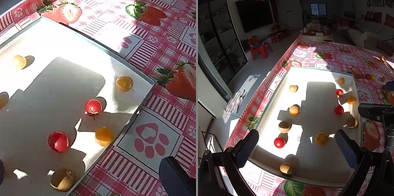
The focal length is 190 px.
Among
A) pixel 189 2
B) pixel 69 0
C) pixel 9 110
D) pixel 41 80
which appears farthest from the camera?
pixel 189 2

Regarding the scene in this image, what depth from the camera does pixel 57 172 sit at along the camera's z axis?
0.569 feet

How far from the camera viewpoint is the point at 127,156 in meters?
0.206

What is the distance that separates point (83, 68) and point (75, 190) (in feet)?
0.537

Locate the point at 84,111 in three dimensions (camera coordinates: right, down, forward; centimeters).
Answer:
(-1.6, 1.7, 22.9)

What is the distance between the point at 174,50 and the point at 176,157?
188 mm

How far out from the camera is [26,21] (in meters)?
0.294

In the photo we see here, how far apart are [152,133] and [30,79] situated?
179 mm

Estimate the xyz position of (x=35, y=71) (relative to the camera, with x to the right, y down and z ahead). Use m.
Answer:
(-0.089, -0.038, 0.253)

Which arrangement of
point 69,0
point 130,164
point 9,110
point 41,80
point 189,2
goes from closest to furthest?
1. point 130,164
2. point 9,110
3. point 41,80
4. point 69,0
5. point 189,2

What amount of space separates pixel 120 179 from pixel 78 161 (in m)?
0.051

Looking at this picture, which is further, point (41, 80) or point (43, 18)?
point (43, 18)

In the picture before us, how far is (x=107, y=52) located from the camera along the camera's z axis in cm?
24.3

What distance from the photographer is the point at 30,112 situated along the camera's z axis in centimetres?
22.2

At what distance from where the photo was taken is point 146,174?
197mm

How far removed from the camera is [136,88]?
0.807ft

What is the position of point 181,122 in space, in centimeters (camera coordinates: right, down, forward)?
(11.5, 3.2, 23.3)

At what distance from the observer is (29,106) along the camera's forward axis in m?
0.226

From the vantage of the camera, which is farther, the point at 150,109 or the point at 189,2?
the point at 189,2

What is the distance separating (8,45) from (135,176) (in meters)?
0.252

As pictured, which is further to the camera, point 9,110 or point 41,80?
point 41,80

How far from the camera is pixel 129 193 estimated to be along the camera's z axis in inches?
7.28

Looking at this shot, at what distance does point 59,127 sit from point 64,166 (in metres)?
0.047
